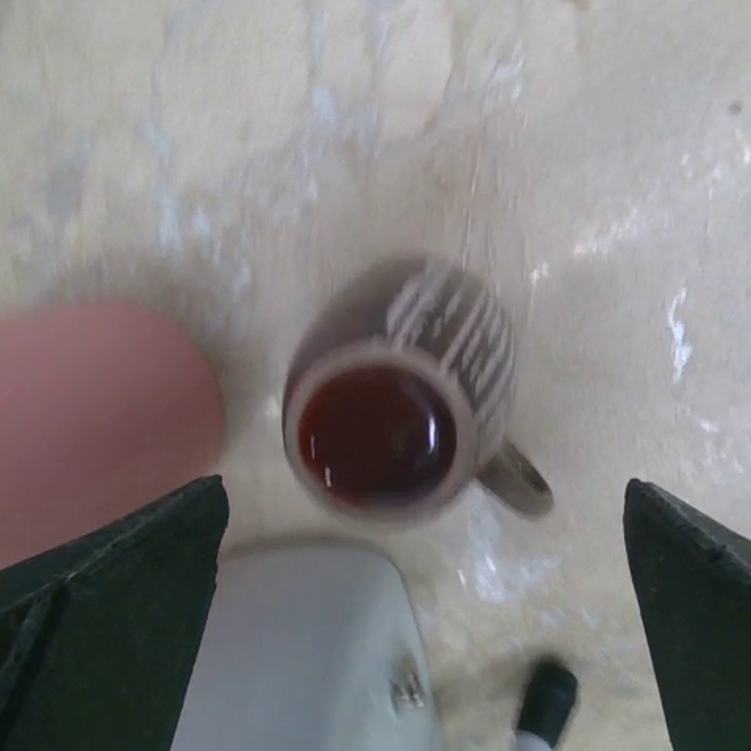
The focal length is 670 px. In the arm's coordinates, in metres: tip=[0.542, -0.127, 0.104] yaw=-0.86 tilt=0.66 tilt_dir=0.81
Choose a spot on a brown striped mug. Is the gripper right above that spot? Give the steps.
Brown striped mug: pixel (402, 371)
Where the gripper would land: (424, 491)
Gap right in the picture ≈ -0.004 m
Gap up in the picture ≈ 0.028 m
Picture right, in the arm's axes = (cos(yaw), sin(yaw)) = (cos(-0.86), sin(-0.86)) = (0.652, -0.758)
Picture up, in the arm's axes = (-sin(yaw), cos(yaw)) = (0.758, 0.652)
Move = gap right × picture right + gap up × picture up = -0.004 × (0.652, -0.758) + 0.028 × (0.758, 0.652) = (0.019, 0.021) m
New position = tip + move = (0.542, -0.127) + (0.019, 0.021) = (0.561, -0.106) m
Length of the move = √(0.019² + 0.021²) = 0.028 m
Lined up (within 0.02 m)? 0.028 ≥ 0.02, so no
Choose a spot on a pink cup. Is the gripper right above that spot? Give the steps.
Pink cup: pixel (0, 438)
Where the gripper would land: (424, 491)
Gap right in the picture ≈ -0.094 m
Gap up in the picture ≈ 0.011 m
Picture right, in the arm's axes = (cos(yaw), sin(yaw)) = (cos(-0.86), sin(-0.86)) = (0.652, -0.758)
Picture up, in the arm's axes = (-sin(yaw), cos(yaw)) = (0.758, 0.652)
Move = gap right × picture right + gap up × picture up = -0.094 × (0.652, -0.758) + 0.011 × (0.758, 0.652) = (-0.053, 0.078) m
New position = tip + move = (0.542, -0.127) + (-0.053, 0.078) = (0.489, -0.049) m
Length of the move = √((-0.053)² + 0.078²) = 0.094 m
Lined up (within 0.02 m)? 0.094 ≥ 0.02, so no
